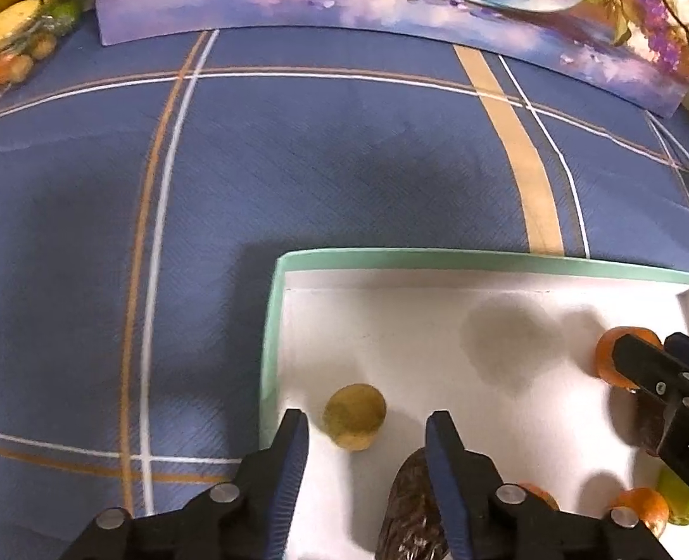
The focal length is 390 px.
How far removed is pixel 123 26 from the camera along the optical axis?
0.225m

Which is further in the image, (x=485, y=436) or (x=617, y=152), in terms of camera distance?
(x=617, y=152)

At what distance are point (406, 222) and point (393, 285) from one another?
0.117ft

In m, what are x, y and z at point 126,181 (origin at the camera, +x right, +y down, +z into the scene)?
(-0.117, -0.055, 0.180)

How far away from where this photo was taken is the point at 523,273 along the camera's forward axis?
0.573ft

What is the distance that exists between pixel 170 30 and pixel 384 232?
0.801 ft

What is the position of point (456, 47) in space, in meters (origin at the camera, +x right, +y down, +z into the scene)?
(0.090, -0.197, 0.275)

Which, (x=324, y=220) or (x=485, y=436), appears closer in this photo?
(x=485, y=436)

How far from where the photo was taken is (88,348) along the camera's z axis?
0.147 m

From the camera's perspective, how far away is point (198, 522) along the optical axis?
6.3cm

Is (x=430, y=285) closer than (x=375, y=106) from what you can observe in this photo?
Yes

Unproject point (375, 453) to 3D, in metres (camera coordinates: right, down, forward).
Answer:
(0.012, 0.070, 0.146)

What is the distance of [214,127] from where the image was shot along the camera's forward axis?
200 millimetres

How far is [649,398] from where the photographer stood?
0.515 ft

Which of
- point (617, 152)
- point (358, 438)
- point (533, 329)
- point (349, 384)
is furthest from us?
point (617, 152)

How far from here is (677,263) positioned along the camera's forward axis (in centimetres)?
21.7

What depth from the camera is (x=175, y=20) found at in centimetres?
23.4

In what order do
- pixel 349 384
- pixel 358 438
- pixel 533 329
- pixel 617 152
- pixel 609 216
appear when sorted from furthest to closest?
pixel 617 152 > pixel 609 216 > pixel 533 329 > pixel 349 384 > pixel 358 438

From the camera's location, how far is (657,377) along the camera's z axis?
0.114 metres

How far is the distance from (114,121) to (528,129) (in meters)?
0.271

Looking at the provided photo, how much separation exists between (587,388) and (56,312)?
0.272 m

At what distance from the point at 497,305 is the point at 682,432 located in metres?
0.114

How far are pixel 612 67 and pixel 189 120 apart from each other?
1.245ft
